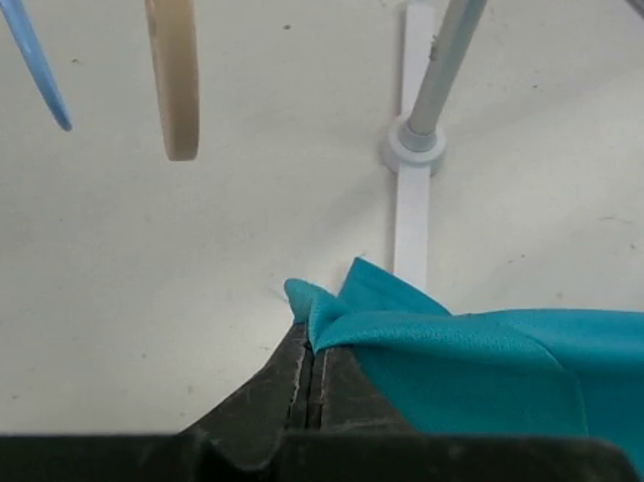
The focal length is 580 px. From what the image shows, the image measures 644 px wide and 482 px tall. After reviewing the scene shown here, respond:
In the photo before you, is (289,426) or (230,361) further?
(230,361)

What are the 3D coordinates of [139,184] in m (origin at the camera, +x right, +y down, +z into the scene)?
(-0.158, -0.049, 0.513)

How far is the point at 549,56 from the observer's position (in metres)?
0.637

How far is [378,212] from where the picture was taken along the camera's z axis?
1.741 ft

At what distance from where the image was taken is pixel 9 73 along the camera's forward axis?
21.41 inches

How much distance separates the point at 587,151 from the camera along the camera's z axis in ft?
1.935

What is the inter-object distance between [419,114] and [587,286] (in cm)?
22.1

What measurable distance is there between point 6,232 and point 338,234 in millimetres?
274

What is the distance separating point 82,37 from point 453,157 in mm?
374

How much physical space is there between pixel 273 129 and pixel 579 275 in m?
0.316

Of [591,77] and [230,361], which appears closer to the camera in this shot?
[230,361]

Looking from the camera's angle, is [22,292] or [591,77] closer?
[22,292]

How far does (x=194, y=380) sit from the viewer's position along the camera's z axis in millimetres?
449

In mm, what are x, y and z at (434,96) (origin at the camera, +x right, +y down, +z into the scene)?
(90, -115, 468)

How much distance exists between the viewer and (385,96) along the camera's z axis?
586 millimetres

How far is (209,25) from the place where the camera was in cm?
59.6

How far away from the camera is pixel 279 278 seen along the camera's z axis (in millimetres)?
493
